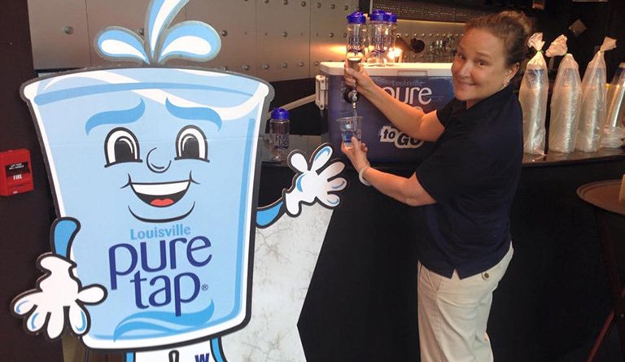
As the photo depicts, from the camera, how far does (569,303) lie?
7.70ft

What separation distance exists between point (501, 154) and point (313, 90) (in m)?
2.67

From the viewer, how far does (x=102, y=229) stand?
141 cm

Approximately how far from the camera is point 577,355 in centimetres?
248

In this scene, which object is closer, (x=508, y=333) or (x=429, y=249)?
(x=429, y=249)

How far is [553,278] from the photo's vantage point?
89.0 inches

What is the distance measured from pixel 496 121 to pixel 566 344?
145 centimetres

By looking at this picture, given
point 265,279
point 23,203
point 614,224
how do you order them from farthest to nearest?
1. point 614,224
2. point 265,279
3. point 23,203

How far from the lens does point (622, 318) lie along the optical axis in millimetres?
1854

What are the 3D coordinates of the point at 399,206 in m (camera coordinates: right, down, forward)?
(0.31, 0.09, 1.89)

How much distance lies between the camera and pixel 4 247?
1.38 metres

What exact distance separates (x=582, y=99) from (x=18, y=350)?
219cm

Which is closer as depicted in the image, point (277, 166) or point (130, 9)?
point (277, 166)

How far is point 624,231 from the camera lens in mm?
2500

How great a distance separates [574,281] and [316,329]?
1194 millimetres

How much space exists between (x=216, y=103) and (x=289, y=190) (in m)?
0.35

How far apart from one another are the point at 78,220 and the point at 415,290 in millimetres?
1198

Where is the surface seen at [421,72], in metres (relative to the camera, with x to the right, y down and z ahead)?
(0.36, -0.35, 1.75)

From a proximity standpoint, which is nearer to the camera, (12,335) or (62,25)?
(12,335)

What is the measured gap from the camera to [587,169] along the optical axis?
2.18 meters

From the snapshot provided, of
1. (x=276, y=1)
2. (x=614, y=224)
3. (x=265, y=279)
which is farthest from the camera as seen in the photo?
(x=276, y=1)

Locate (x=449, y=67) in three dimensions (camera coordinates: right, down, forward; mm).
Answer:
(448, -373, 1759)

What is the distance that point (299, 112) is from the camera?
3607 millimetres
